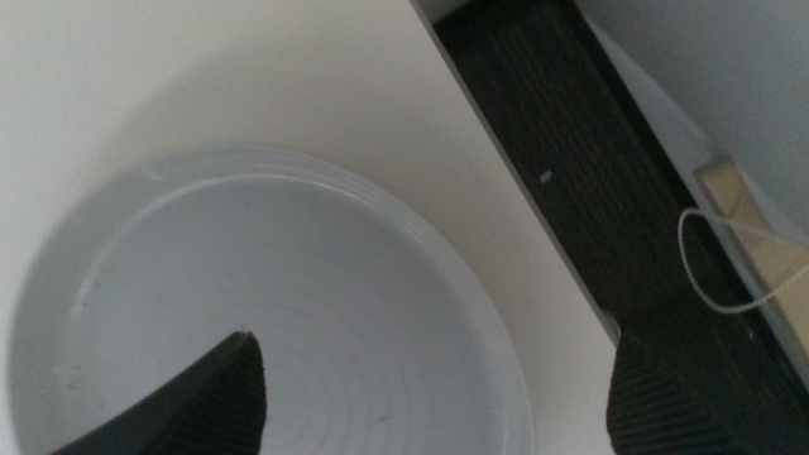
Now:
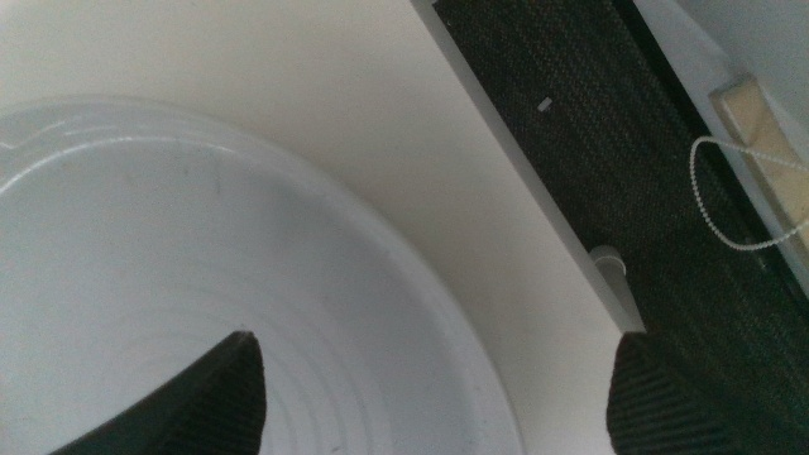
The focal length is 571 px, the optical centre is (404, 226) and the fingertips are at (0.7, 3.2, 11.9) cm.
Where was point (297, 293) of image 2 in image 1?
[365, 294]
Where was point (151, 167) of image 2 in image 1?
[266, 196]
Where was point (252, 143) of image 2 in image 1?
[348, 180]
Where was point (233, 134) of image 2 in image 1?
[336, 173]
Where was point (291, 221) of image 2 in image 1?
[366, 239]
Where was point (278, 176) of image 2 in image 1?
[362, 206]
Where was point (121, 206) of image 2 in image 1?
[238, 224]
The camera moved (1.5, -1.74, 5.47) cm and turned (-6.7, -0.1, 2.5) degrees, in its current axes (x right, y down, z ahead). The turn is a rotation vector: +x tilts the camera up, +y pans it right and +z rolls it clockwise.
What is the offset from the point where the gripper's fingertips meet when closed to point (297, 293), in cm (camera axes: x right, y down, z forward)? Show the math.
In image 1: (365, 294)
Lens distortion: small
Without the rotation = (365, 294) rotated by (6.7, 0.1, -2.5) degrees = (368, 229)
Parallax in x = 368 − 297 = 71 px
Pixels from centre = 368 − 404 = -36 px
Depth = (focal length × move right − pixels from centre × move ahead) ÷ parallax = (571 × 1.5 − (-36) × 5.47) ÷ 71 = (856.5 − (-196.92)) ÷ 71 = 1053.42 ÷ 71 = 14.8 cm
Right of the camera = (x − centre x) × depth ÷ focal length = (297 − 404) × 14.8 ÷ 571 = -2.8 cm
Down from the camera = (y − centre y) × depth ÷ focal length = (293 − 226) × 14.8 ÷ 571 = 1.7 cm
From the fingertips = (right, down, depth) − fingertips = (-2.8, 1.7, 14.8) − (0.7, 3.2, 11.9) = (-3.5, -1.5, 2.9) cm
Between the fingers? no
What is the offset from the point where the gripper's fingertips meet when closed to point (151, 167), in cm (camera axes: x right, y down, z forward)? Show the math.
In image 1: (266, 196)
Lens distortion: small
Without the rotation = (266, 196) rotated by (6.7, 0.1, -2.5) degrees = (263, 135)
Parallax in x = 263 − 151 = 112 px
Pixels from centre = 263 − 404 = -141 px
Depth = (focal length × move right − pixels from centre × move ahead) ÷ parallax = (571 × 1.5 − (-141) × 5.47) ÷ 112 = (856.5 − (-771.27)) ÷ 112 = 1627.77 ÷ 112 = 14.5 cm
Right of the camera = (x − centre x) × depth ÷ focal length = (151 − 404) × 14.5 ÷ 571 = -6.4 cm
Down from the camera = (y − centre y) × depth ÷ focal length = (167 − 226) × 14.5 ÷ 571 = -1.5 cm
From the fingertips = (right, down, depth) − fingertips = (-6.4, -1.5, 14.5) − (0.7, 3.2, 11.9) = (-7.1, -4.7, 2.6) cm
Between the fingers? no
